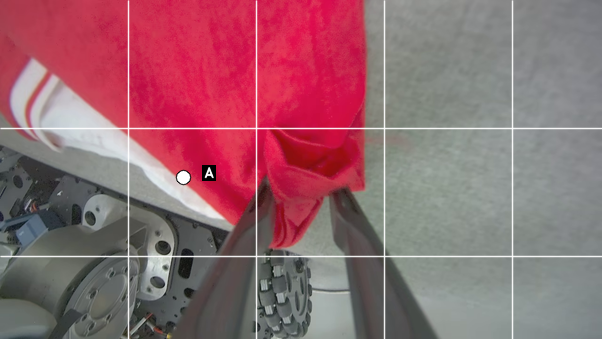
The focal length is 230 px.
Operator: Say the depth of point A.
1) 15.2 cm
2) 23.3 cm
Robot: 1
